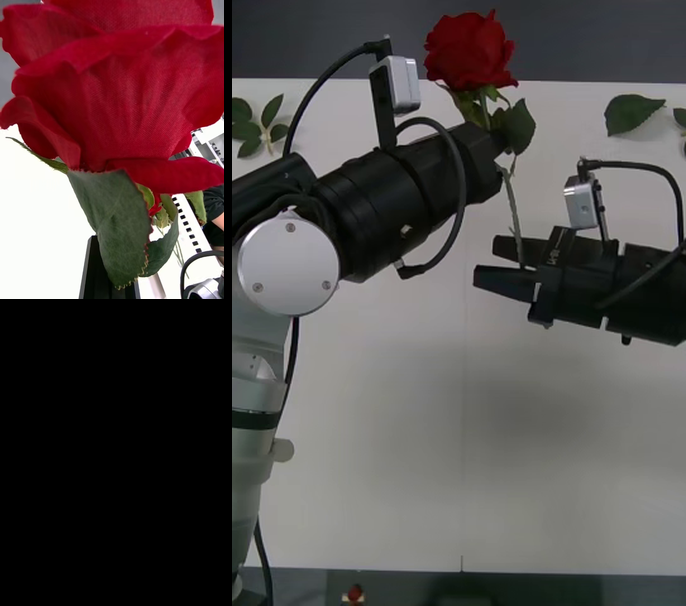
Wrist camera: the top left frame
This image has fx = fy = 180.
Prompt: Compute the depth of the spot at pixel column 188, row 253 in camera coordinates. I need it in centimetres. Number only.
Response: 67

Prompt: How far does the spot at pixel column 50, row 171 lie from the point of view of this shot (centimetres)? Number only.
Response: 43

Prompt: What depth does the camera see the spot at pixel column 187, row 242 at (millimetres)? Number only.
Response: 691

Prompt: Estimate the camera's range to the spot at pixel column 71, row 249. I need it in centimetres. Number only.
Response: 37

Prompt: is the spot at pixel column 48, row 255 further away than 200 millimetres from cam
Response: yes

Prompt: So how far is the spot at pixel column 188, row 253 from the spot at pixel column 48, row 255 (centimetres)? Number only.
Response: 57

